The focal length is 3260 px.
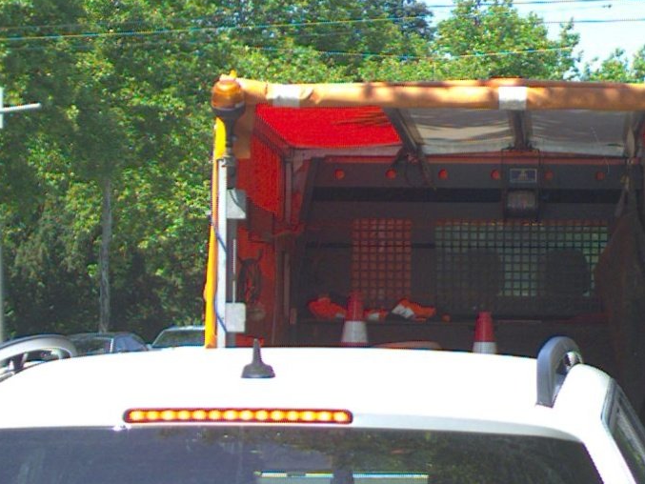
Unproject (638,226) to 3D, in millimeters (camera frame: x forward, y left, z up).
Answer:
(14962, -1451, 75)

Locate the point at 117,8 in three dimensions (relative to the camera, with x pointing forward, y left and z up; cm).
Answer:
(7911, 491, 560)

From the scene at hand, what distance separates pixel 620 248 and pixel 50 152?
214ft

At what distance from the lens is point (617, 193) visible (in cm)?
1496

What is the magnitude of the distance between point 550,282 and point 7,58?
61915 millimetres

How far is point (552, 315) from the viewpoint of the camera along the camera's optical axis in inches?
590

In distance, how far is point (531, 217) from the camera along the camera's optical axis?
48.9 ft

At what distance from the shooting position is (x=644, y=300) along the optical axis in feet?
44.5

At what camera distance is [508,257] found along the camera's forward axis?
15041 millimetres

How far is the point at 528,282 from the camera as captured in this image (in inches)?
592

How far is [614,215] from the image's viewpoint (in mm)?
14992

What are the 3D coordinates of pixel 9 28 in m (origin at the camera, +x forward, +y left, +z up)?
(76.09, 7.25, 4.91)

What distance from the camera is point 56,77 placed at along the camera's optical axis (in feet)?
251

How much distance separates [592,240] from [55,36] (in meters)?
63.0

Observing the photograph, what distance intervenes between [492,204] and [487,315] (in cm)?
53

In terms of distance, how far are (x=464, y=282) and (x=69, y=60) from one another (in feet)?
207

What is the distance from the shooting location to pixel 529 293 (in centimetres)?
1502
